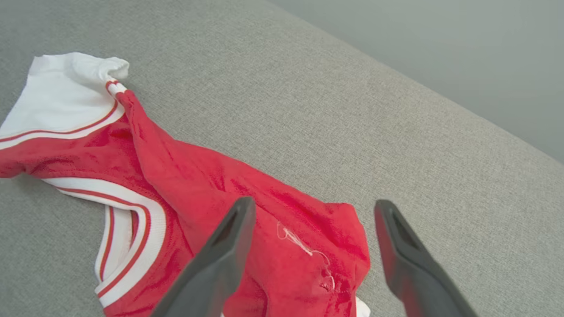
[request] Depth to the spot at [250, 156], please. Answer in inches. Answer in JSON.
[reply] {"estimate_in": 12.0}
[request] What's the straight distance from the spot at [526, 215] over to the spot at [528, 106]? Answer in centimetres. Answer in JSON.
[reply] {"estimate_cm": 34.1}
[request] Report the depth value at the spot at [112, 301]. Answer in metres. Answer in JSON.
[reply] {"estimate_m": 0.220}
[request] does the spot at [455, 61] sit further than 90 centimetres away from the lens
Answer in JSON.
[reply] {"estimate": false}
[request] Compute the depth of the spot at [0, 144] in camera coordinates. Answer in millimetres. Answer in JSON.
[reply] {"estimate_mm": 261}
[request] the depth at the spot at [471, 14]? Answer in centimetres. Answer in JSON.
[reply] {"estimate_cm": 50.2}
